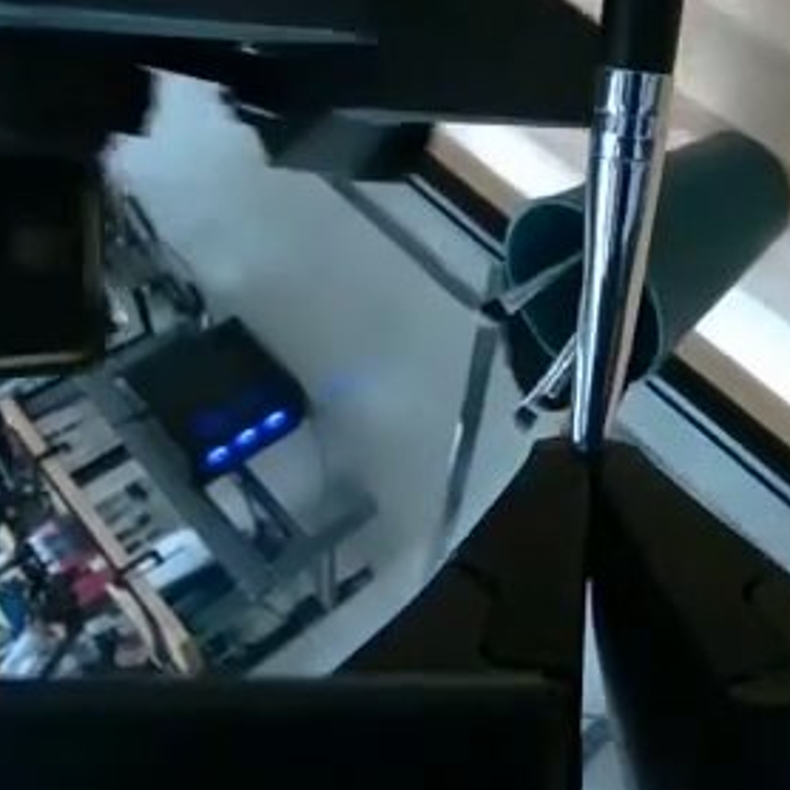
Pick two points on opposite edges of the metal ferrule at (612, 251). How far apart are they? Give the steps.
Physical size ≈ 4.0 cm
Edge pixels: (587, 450), (636, 72)
Apparent size = √((636 − 587)² + (450 − 72)²) = 381 px
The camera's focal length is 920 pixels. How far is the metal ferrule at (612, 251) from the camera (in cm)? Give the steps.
Depth = focal length × physical size / apparent size = 920 × 4.0 / 381 = 9.7 cm
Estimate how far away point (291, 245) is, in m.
3.027
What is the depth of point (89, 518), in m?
3.038
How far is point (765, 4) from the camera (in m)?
0.357
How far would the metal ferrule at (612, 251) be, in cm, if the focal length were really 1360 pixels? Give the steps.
Depth = focal length × physical size / apparent size = 1360 × 4.0 / 381 = 14.3 cm
